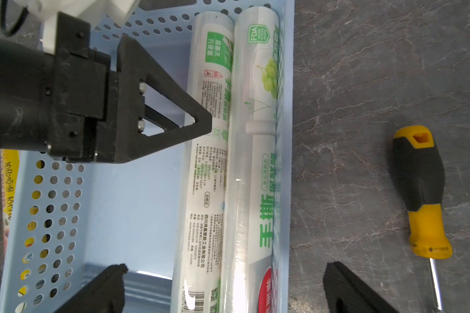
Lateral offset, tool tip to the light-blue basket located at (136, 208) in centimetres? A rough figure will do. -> left 11 centimetres
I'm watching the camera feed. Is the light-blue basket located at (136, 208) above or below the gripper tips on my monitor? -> above
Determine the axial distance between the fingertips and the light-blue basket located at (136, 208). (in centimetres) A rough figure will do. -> roughly 15 centimetres
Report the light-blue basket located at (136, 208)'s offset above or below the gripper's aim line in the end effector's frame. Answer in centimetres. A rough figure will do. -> down 8 centimetres
